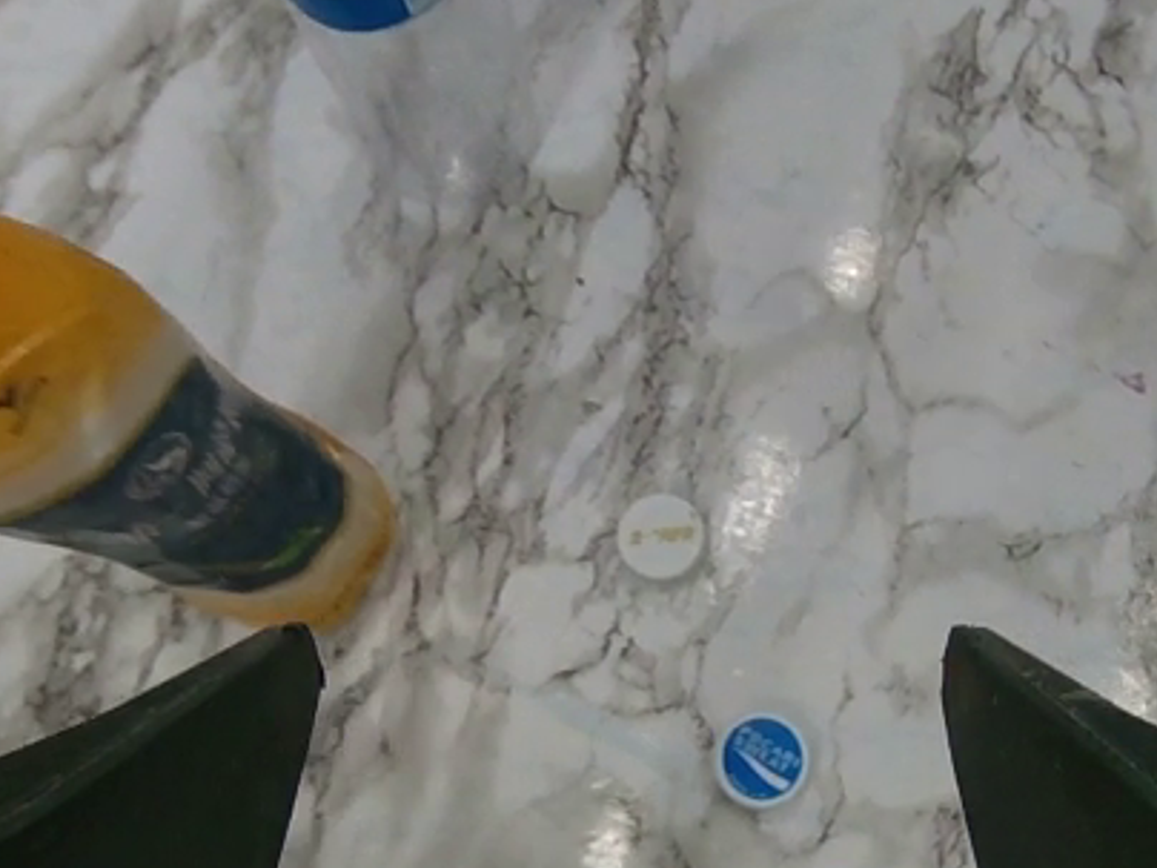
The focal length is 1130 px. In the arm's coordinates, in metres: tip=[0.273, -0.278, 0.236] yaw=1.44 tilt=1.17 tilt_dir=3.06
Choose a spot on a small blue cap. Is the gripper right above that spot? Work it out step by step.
Small blue cap: at (763, 763)
Spot straight below the gripper: (719, 767)
Error right in the image ≈ 0.013 m
Error up in the image ≈ 0.001 m
Image right, in the arm's axes = (cos(yaw), sin(yaw)) = (cos(1.44), sin(1.44)) = (0.130, 0.991)
Image up, in the arm's axes = (-sin(yaw), cos(yaw)) = (-0.991, 0.130)
Move = error right * image right + error up * image up = 0.013 * (0.130, 0.991) + 0.001 * (-0.991, 0.130) = (0.001, 0.013) m
New position = tip + move = (0.273, -0.278) + (0.001, 0.013) = (0.274, -0.265) m
Distance to move = sqrt(0.001^2 + 0.013^2) = 0.013 m
Lined up (within 0.02 m)? 0.013 < 0.02, so yes
